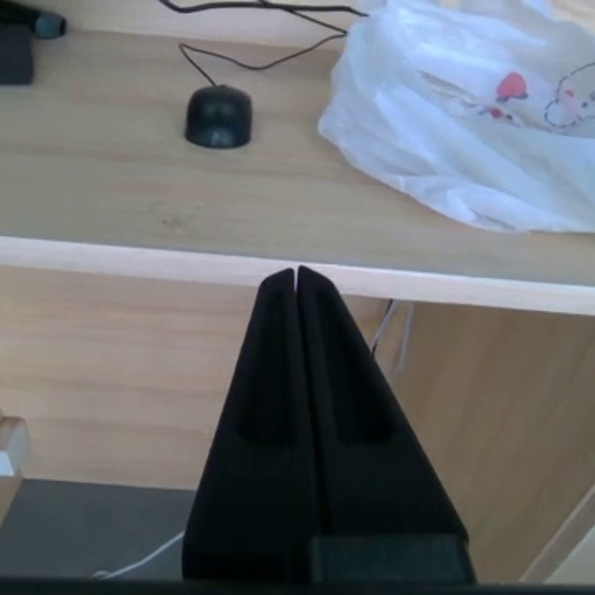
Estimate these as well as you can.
> Width of the mouse please. Report lengths in millimeters. Return JSON.
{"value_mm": 48}
> So how far away from us is the mouse in this picture in millimeters? Return JSON.
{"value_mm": 397}
